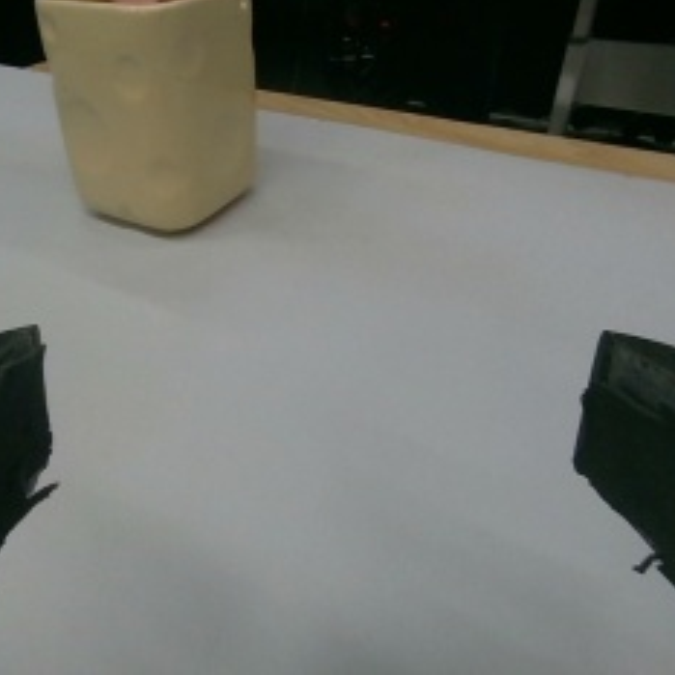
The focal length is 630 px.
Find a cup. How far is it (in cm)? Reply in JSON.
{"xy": [149, 59], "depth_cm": 26.9}
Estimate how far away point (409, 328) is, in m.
0.258
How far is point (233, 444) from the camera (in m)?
0.213
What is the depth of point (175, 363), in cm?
24.8
